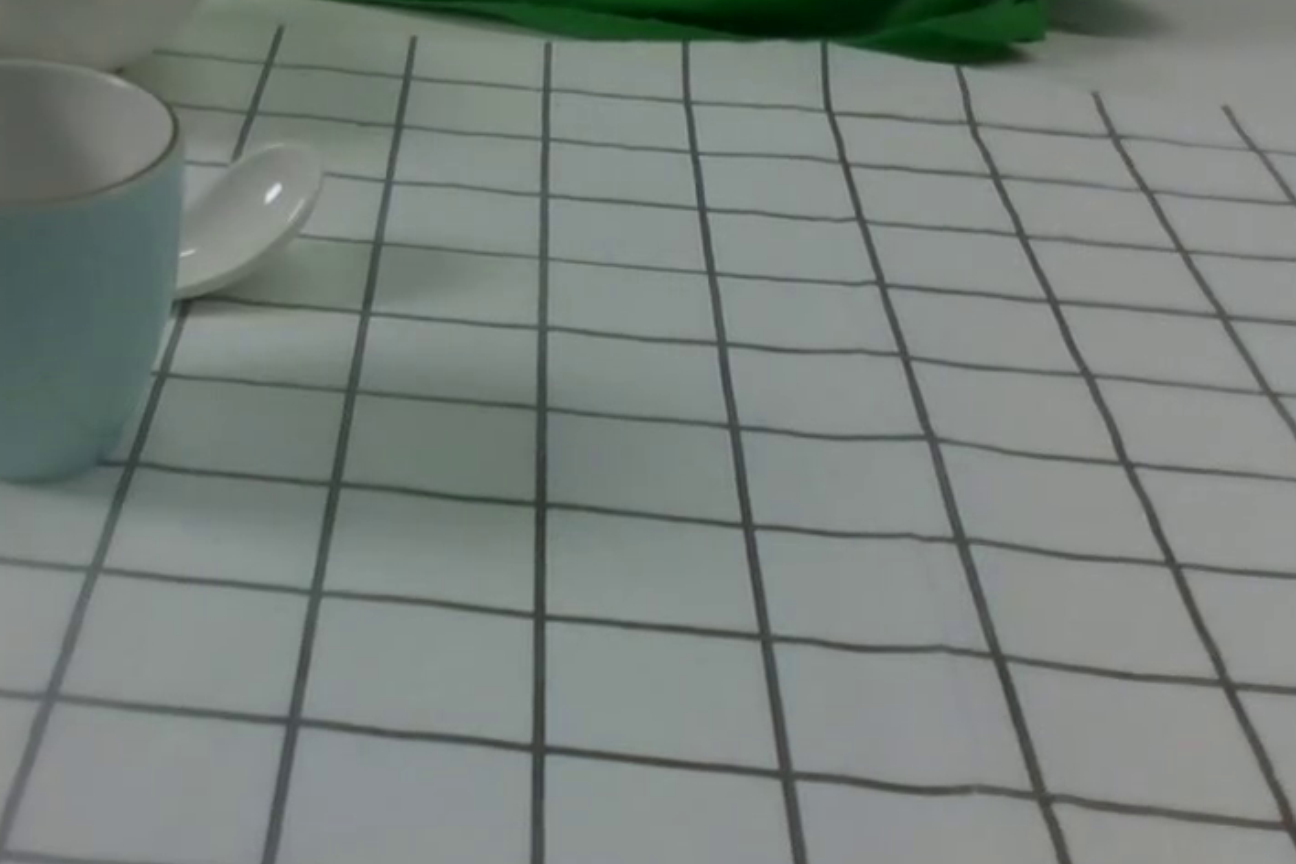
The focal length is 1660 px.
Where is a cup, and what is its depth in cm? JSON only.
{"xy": [8, 160], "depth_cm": 38.1}
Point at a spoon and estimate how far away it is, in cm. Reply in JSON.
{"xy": [251, 211], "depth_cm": 45.0}
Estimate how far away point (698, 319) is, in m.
0.460
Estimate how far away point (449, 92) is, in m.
0.567
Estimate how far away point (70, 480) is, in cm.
38.2
